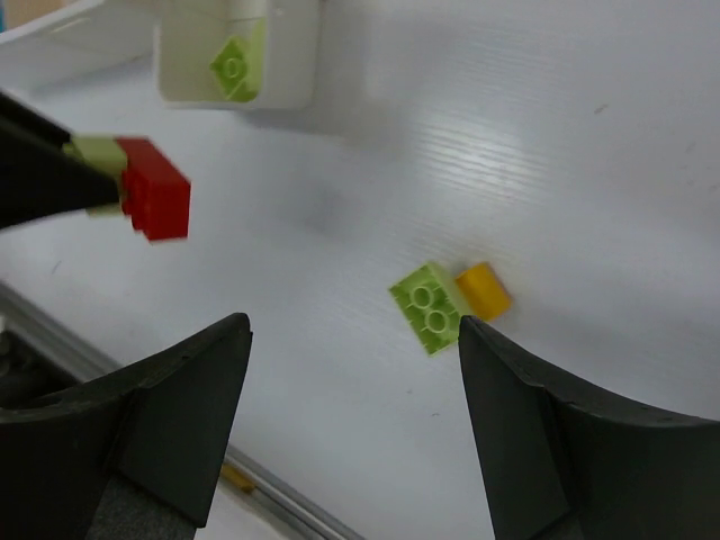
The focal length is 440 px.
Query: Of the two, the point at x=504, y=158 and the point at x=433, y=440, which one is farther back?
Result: point at x=433, y=440
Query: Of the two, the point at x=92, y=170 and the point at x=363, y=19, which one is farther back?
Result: point at x=363, y=19
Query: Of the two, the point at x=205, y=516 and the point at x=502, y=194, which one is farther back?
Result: point at x=502, y=194
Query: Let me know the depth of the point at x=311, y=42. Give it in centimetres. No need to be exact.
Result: 30
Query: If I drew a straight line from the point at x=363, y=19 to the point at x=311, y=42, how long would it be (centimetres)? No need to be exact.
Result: 4
